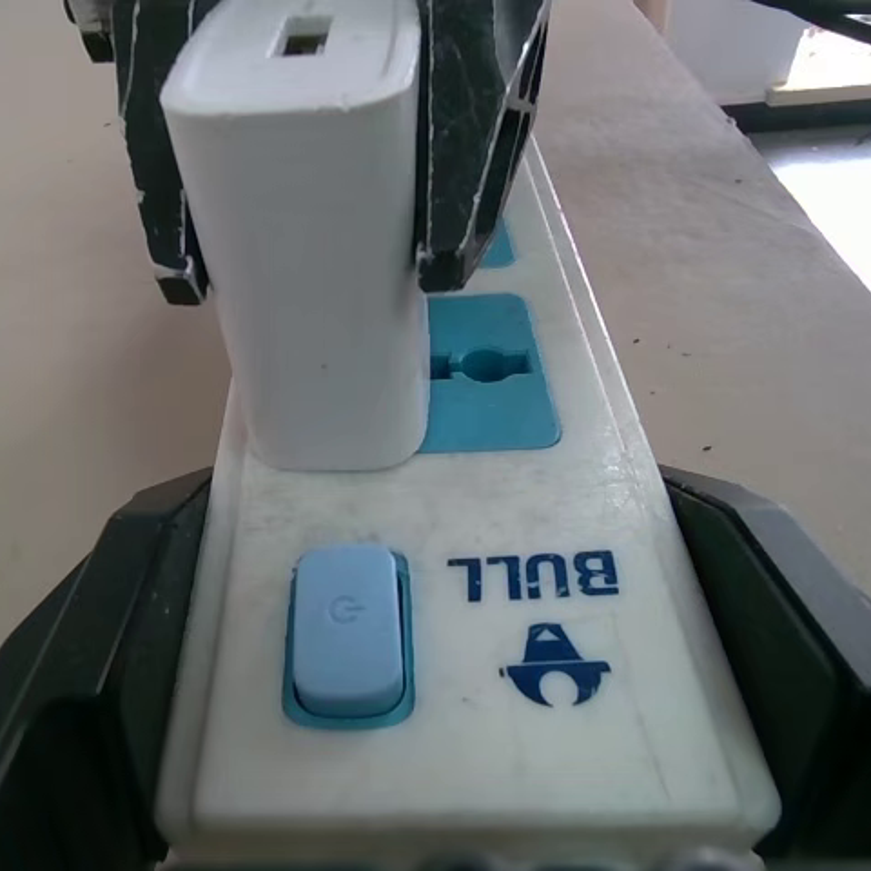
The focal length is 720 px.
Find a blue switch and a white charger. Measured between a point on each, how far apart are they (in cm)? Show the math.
Blue switch: at (349, 636), depth ≈ 7.4 cm
White charger: at (313, 273), depth ≈ 6.9 cm
Offset across the image ≈ 3.6 cm
Depth offset = 7.4 - 6.9 = 0.5 cm
Total distance = sqrt(offset across the image^2 + depth offset^2) = sqrt(3.6^2 + 0.5^2) = 3.6 cm
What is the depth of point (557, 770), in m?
0.068
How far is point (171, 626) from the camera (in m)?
0.075
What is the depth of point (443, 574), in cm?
8.3
